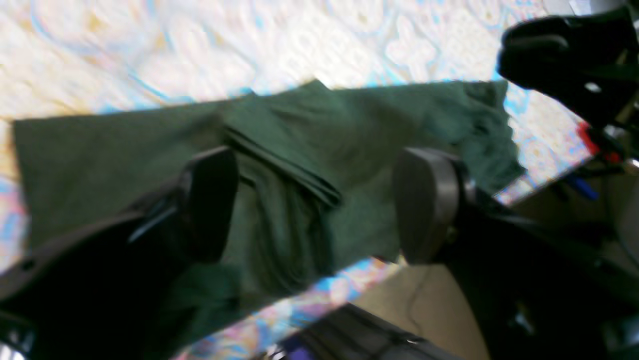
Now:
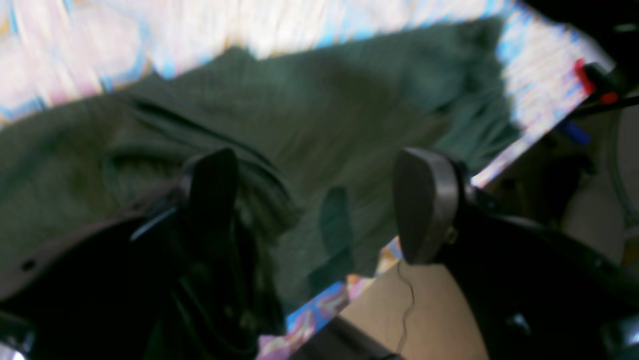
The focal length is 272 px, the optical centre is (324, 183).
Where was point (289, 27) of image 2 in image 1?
[346, 72]
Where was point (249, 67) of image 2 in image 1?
[321, 93]
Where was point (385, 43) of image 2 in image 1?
[413, 91]
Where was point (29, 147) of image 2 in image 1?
[179, 124]
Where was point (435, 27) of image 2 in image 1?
[453, 84]
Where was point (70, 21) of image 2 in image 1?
[215, 53]
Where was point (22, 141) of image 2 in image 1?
[176, 120]
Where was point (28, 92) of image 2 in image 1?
[181, 91]
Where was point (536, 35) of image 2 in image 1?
[537, 100]
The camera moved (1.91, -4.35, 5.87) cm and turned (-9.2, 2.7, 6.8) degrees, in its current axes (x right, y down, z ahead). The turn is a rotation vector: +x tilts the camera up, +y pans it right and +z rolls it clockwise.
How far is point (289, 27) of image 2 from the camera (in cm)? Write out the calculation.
Same point in image 1: (346, 72)
Lens distortion: small
Corrected for the turn = (346, 72) rotated by (9.2, -2.7, -6.8) degrees = (317, 16)
Parallax in x = 317 - 289 = 28 px
Pixels from centre = 317 - 324 = -7 px
Depth = (focal length × move right - pixels from centre × move ahead) / parallax = (272 × 1.91 - (-7) × 5.87) / 28 = (519.52 - (-41.09)) / 28 = 560.61 / 28 = 20.0 cm
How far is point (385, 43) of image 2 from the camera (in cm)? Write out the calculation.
Same point in image 1: (413, 91)
Lens distortion: small
Corrected for the turn = (413, 91) rotated by (9.2, -2.7, -6.8) degrees = (390, 31)
Parallax in y = 31 - 43 = -12 px
Pixels from centre = 31 - 183 = -152 px
Depth = (focal length × move down - pixels from centre × move ahead) / parallax = (272 × (-4.35) - (-152) × 5.87) / (-12) = (-1183.2 - (-892.24)) / (-12) = -290.96 / (-12) = 24.2 cm
